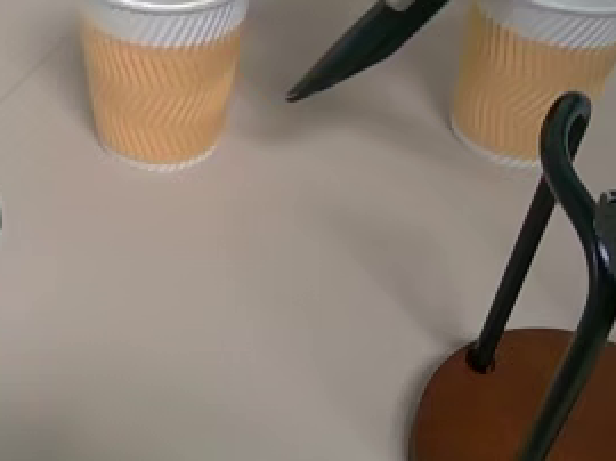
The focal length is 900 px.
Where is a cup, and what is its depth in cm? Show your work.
Position in the image: (160, 30)
Edge pixels: (82, 26), (239, 58)
Apparent span = √((239 − 82)² + (58 − 26)²) = 160 px
Actual span ≈ 6.1 cm
Depth = focal length × actual span / apparent span = 900 × 6.1 / 160 = 34.3 cm
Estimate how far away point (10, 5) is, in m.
0.45
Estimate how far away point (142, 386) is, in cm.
28.1
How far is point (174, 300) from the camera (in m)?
0.31
